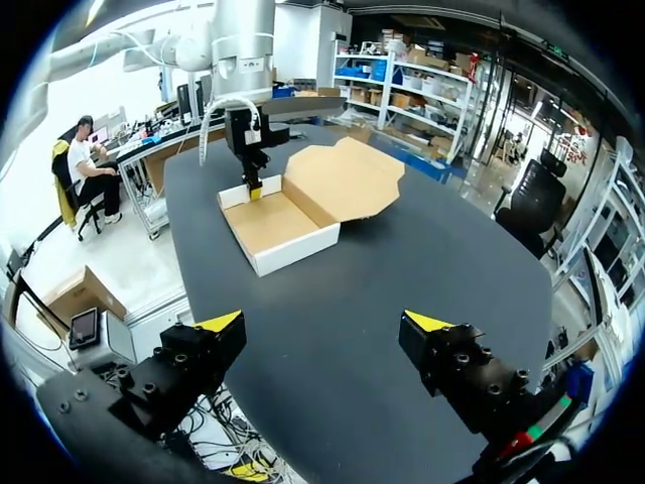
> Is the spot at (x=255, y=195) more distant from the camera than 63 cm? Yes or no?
No.
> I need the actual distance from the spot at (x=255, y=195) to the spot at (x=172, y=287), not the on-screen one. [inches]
41.7
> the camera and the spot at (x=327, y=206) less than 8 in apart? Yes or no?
No.
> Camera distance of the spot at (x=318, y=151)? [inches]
17.8
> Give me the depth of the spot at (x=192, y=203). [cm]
40.6
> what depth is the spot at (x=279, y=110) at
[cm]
181.4
